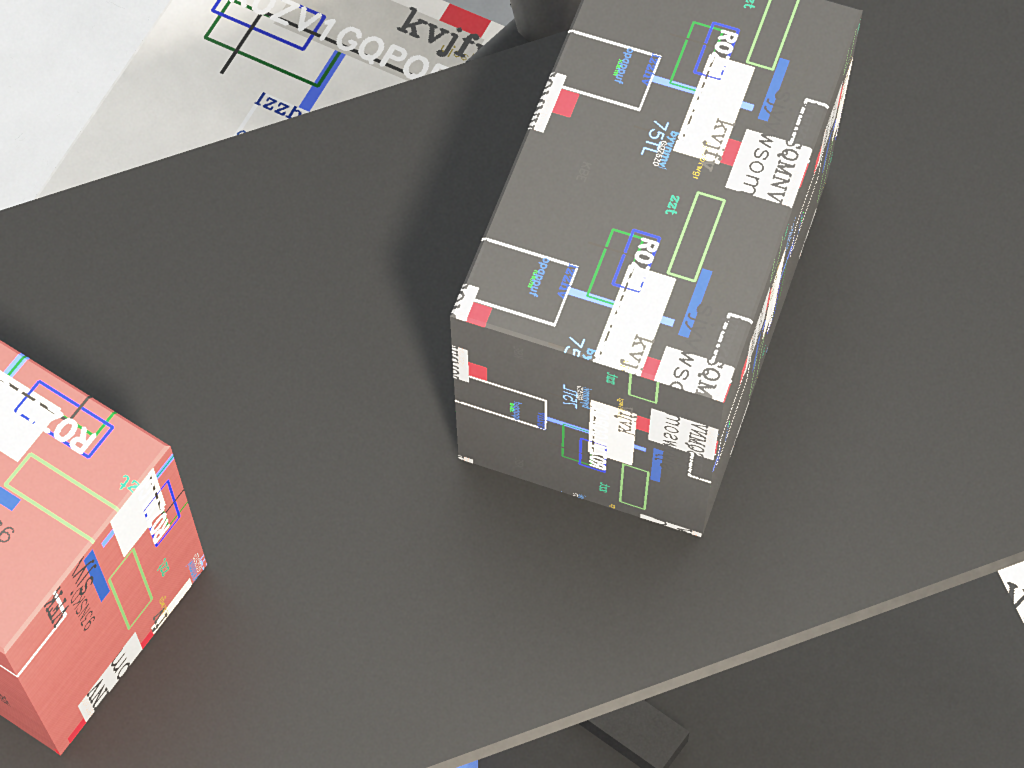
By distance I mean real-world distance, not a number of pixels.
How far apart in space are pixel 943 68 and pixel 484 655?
0.217 metres

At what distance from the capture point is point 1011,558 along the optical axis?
2.072 feet

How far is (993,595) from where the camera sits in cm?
93.2

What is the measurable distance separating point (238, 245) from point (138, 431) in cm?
11.7

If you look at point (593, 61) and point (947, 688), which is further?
point (947, 688)

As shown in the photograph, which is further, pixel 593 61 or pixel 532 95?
pixel 532 95

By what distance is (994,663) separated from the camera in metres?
0.920

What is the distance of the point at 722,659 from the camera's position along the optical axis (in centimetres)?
61.7

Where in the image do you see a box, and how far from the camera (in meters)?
(648, 247), 0.577 meters

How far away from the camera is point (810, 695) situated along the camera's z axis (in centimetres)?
91.4

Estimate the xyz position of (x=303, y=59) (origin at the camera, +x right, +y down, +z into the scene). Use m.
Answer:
(-0.089, -0.139, 1.051)

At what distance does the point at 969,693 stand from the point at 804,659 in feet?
0.204

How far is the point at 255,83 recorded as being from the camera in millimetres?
1046

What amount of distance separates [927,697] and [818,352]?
0.971 feet

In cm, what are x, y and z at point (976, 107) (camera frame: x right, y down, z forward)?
(13.0, -7.7, 68.9)

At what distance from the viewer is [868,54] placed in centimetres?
69.7

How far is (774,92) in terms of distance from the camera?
596 millimetres
